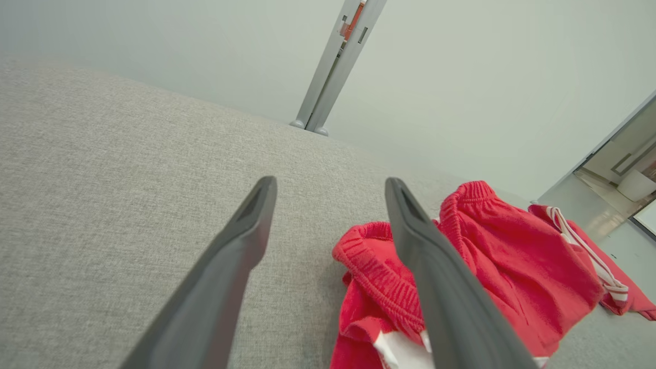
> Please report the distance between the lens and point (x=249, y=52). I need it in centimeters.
55.6
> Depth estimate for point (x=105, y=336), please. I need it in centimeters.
12.6
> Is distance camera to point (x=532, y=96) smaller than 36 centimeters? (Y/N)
N
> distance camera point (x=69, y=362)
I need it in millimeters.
114
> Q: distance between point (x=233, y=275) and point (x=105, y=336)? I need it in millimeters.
111
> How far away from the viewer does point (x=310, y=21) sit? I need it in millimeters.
535
